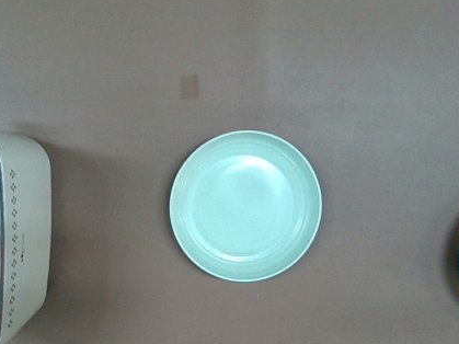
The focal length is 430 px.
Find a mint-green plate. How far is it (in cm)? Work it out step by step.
Location: (247, 191)
Opposite edges: (170, 205), (321, 205)
Size in the image = 321 - 170 = 151 px
Physical size: about 19.9 cm
Distance from the camera = focal length * physical size / size in the image = 430 * 19.9 / 151 = 56.7 cm
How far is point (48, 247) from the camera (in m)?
0.559
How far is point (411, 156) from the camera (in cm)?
56.9
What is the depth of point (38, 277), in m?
0.529
